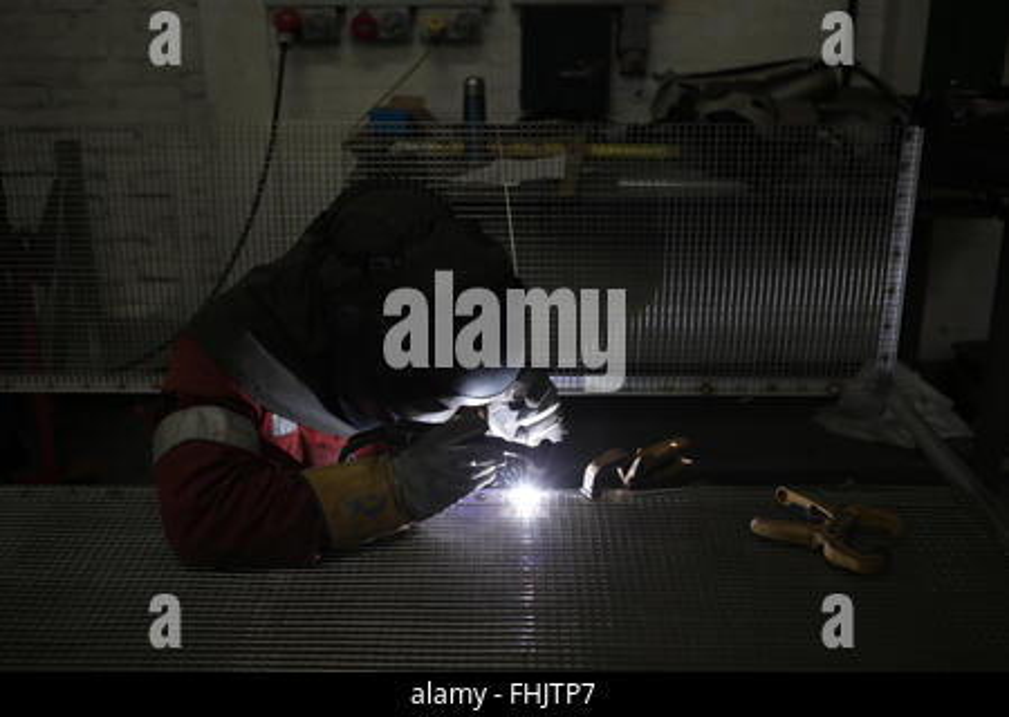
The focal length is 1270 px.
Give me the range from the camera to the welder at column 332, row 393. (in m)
approximately 1.74 m
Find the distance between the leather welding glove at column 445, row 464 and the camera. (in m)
approximately 1.75 m
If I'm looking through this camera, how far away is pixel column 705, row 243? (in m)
approximately 2.19 m
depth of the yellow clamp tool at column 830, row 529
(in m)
approximately 1.75 m
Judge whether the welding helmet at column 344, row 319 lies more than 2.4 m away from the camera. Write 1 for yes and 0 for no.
0
